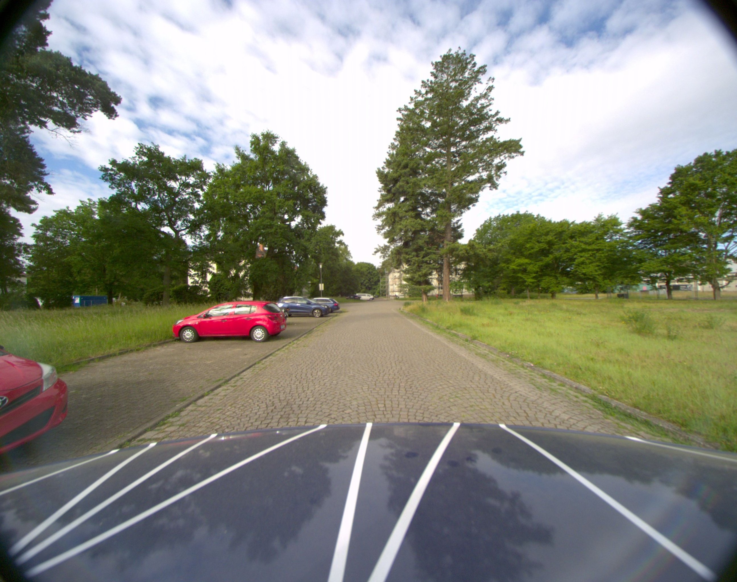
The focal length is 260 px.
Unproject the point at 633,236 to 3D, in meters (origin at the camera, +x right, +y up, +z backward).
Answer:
(25.05, 5.50, -24.60)

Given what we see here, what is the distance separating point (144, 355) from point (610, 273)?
39232mm

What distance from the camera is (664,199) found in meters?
21.6

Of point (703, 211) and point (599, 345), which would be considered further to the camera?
point (703, 211)

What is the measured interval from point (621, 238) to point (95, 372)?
42712mm

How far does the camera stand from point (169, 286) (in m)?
28.4

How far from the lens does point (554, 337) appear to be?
27.6ft

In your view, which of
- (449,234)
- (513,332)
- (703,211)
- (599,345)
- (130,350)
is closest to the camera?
(599,345)

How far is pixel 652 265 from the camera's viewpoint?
20659 mm

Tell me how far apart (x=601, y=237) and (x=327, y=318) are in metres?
31.8

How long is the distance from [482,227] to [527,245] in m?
22.7

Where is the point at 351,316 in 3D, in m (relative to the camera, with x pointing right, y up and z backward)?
(-1.45, -1.76, -20.12)

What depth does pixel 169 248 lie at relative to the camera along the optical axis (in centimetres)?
2424

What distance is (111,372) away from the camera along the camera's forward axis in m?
6.23

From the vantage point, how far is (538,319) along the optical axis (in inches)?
516

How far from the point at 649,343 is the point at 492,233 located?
4820 centimetres

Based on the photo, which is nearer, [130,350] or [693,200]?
[130,350]

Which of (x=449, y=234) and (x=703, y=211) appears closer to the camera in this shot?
(x=703, y=211)

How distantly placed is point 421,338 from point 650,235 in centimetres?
2671

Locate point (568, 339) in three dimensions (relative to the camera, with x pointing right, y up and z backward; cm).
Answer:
(617, -142, -805)

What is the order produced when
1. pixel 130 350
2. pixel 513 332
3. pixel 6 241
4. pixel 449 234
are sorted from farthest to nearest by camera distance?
pixel 6 241
pixel 449 234
pixel 513 332
pixel 130 350

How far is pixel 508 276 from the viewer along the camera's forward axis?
130 feet

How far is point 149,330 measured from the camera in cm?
951
